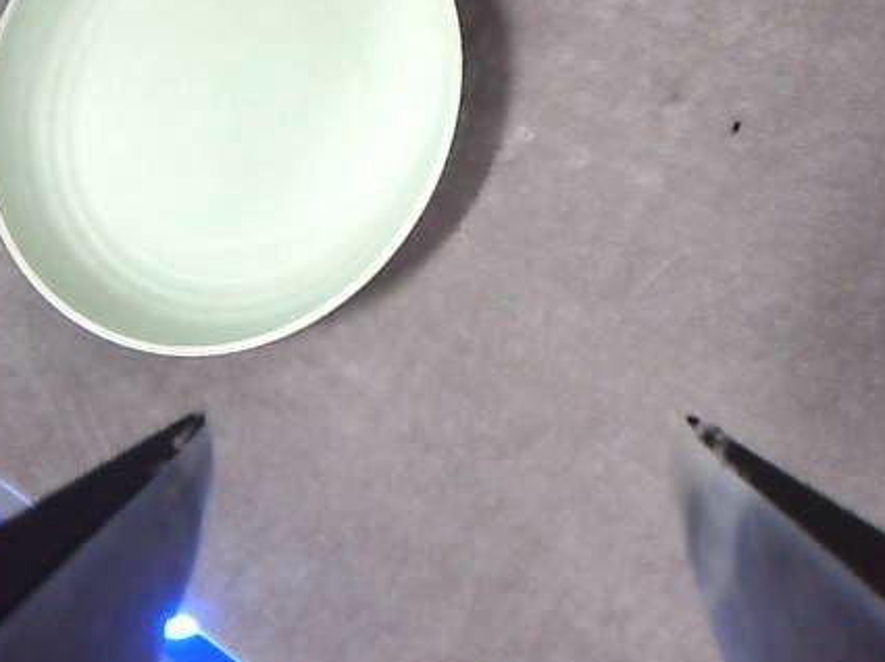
- In a straight line, how far is the pale green plate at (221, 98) from the fingertips, in mm?
= 276
